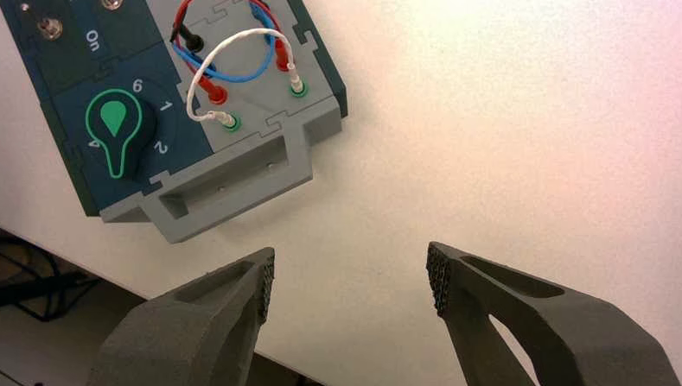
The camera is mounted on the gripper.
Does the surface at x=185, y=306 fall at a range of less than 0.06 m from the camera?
no
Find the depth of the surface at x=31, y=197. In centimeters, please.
Maybe 35.5 cm.
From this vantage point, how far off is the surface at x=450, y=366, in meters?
It's roughly 0.330 m from the lens.
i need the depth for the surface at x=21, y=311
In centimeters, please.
About 83.4 cm from the camera.
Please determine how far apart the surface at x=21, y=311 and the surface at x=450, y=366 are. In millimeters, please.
Estimated: 993 mm.
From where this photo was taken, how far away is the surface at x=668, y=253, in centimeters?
Roughly 32.8 cm.
